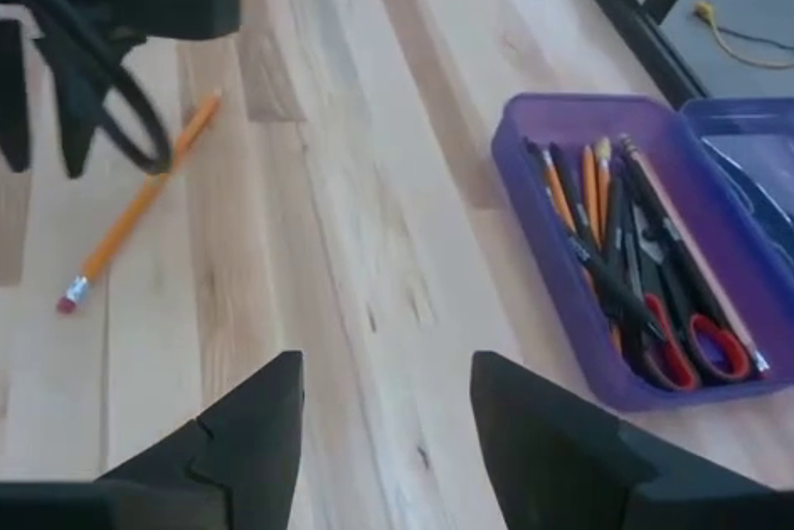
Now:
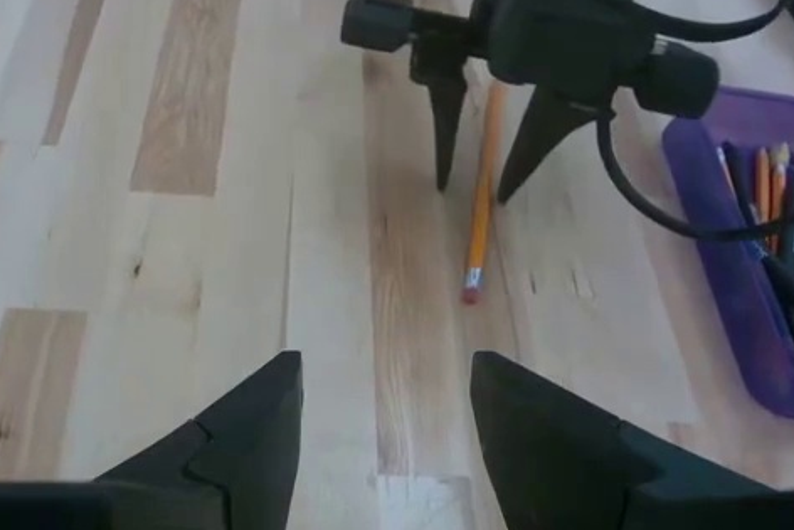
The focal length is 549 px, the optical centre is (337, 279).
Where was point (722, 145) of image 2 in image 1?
[548, 148]
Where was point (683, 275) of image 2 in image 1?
[523, 284]
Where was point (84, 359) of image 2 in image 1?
out of view
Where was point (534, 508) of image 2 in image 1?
on the gripper
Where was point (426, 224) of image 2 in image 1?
[256, 277]
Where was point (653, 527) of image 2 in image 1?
on the gripper
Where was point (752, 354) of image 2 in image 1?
[589, 355]
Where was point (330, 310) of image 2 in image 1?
[156, 389]
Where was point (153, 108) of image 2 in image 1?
out of view
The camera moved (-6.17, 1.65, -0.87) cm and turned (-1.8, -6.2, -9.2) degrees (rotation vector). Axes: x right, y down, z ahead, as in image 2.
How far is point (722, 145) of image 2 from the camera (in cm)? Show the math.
Match in image 1: (548, 148)
Lens distortion: small
With the camera's turn undone = (548, 148) rotated by (1.8, 6.2, 9.2) degrees = (642, 165)
Parallax in x = 642 - 722 = -80 px
Pixels from centre = 642 - 337 = 305 px
Depth = (focal length * move right - pixels from centre * move ahead) / parallax = (549 * (-6.17) - 305 * (-0.87)) / (-80) = (-3387.33 - (-265.35)) / (-80) = -3121.98 / (-80) = 39.0 cm
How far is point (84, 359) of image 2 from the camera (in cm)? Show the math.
Match in image 1: out of view, so can't triangulate
Estimated depth: about 25.1 cm
